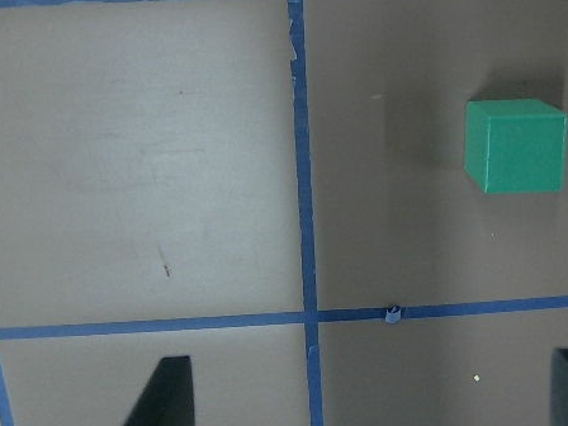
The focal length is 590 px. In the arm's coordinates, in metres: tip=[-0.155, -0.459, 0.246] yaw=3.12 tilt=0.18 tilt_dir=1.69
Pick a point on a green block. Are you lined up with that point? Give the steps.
Green block: at (514, 136)
Where the gripper would land: (329, 135)
Offset right in the image ≈ 0.113 m
Offset up in the image ≈ 0.008 m
Image right, in the arm's axes = (cos(yaw), sin(yaw)) = (cos(3.12), sin(3.12)) = (-1.000, 0.022)
Image up, in the arm's axes = (-sin(yaw), cos(yaw)) = (-0.022, -1.000)
Move = offset right × image right + offset up × image up = 0.113 × (-1.000, 0.022) + 0.008 × (-0.022, -1.000) = (-0.113, -0.006) m
Target = tip + move = (-0.155, -0.459) + (-0.113, -0.006) = (-0.268, -0.465) m
Length of the move = √((-0.113)² + (-0.006)²) = 0.113 m
Lined up (within 0.02 m)? 0.113 ≥ 0.02, so no
